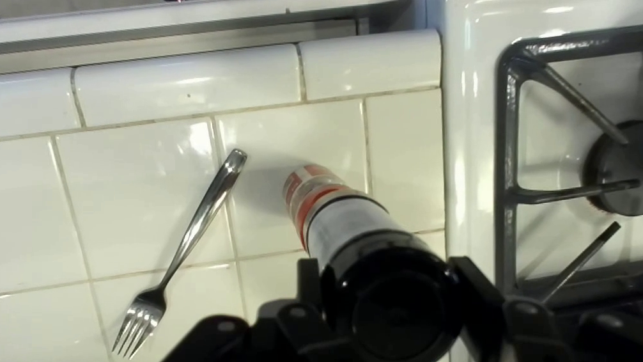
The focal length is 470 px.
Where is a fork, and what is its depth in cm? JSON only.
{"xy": [188, 244], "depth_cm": 35.1}
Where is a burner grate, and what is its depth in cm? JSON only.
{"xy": [509, 156], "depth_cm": 37.2}
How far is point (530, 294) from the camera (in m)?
0.40
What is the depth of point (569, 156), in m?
0.41
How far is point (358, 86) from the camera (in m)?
0.34
